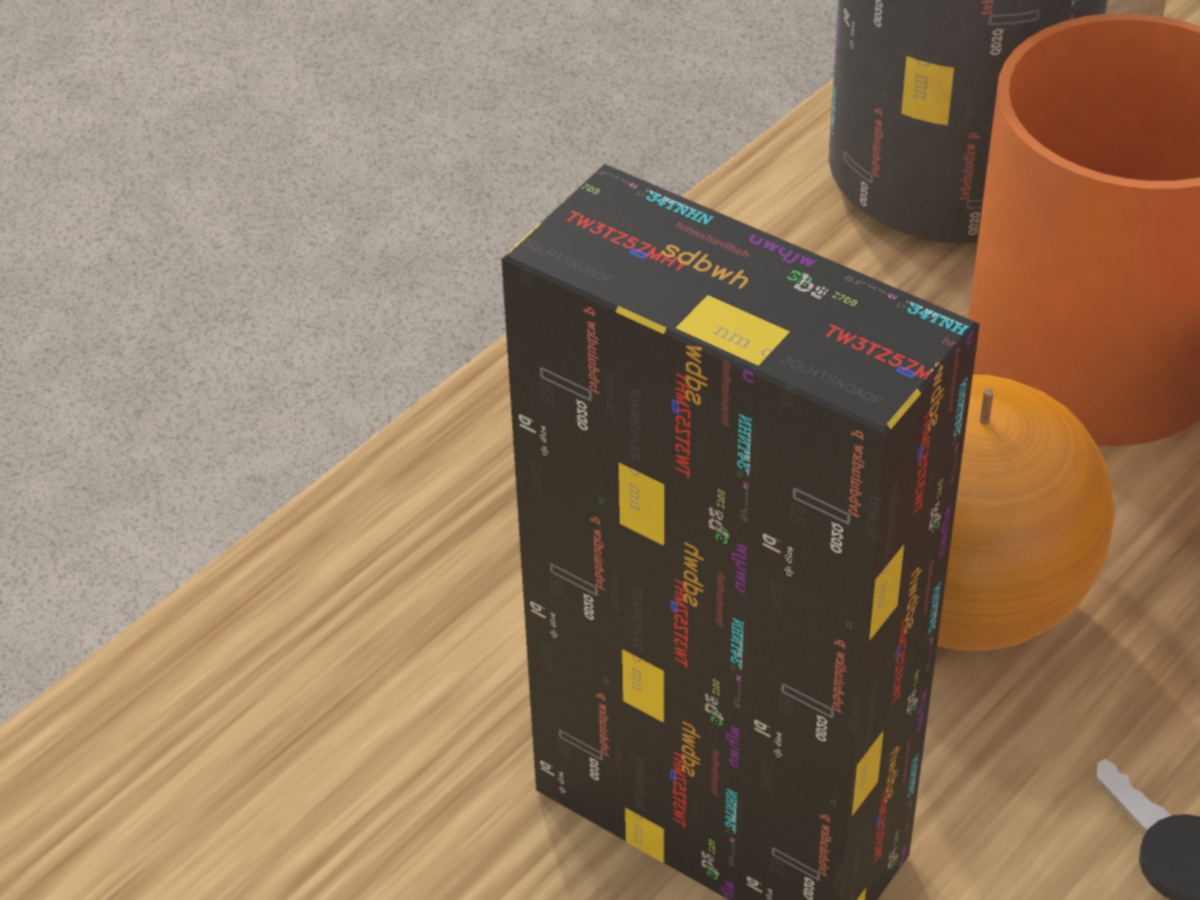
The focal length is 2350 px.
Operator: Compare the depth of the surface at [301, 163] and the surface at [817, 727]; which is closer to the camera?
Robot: The surface at [817, 727].
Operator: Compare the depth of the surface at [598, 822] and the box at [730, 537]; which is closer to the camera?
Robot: The box at [730, 537].
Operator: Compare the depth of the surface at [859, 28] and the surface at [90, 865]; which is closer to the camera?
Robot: The surface at [90, 865].
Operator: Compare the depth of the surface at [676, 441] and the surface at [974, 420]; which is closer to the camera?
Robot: The surface at [676, 441].
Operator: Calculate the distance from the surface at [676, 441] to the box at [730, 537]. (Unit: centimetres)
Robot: About 2.4 cm.
